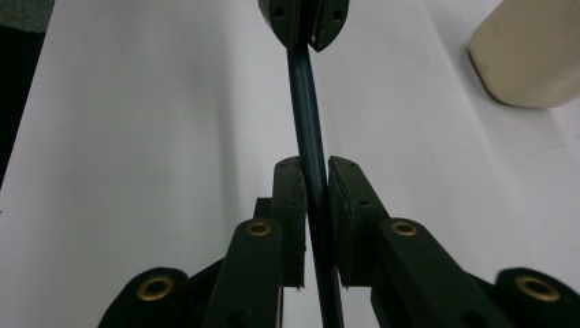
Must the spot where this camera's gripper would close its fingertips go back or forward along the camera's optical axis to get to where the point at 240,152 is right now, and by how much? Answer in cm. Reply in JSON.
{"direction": "forward", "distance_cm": 5.0}

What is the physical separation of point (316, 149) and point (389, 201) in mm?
108

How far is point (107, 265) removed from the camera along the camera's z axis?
0.122 m

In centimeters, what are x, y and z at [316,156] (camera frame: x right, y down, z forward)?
(0.8, -0.2, 8.3)

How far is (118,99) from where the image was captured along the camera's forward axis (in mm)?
157

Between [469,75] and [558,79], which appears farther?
[469,75]

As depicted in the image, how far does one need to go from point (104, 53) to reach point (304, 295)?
0.169 m

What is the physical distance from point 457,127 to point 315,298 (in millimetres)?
167

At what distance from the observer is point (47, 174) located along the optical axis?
0.131 metres

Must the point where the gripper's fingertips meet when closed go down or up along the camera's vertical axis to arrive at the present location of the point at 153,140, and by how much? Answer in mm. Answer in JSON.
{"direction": "up", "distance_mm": 19}

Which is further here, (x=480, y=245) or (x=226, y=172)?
(x=480, y=245)

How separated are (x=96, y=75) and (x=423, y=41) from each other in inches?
9.90

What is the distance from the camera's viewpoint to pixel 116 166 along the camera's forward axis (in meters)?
0.141

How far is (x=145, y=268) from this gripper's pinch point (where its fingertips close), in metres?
0.080

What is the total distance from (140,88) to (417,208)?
6.85 inches

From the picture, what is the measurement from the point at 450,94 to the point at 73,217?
260mm

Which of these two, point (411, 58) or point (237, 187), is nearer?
point (237, 187)

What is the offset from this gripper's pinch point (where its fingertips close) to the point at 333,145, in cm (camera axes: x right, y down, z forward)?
(1.8, -1.8, 6.9)

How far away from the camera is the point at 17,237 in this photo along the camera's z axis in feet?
0.387

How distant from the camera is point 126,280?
121mm

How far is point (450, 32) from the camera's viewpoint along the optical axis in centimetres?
28.1

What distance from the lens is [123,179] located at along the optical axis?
0.139 metres

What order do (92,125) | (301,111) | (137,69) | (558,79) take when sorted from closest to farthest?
(301,111) → (92,125) → (137,69) → (558,79)

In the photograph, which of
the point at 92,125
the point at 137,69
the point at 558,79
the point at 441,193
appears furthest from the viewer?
the point at 558,79

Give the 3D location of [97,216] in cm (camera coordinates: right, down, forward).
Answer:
(-8.4, 2.3, 12.9)

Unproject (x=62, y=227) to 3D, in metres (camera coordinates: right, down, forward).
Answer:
(-0.095, 0.027, 0.124)

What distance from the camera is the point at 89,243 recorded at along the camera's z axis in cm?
12.4
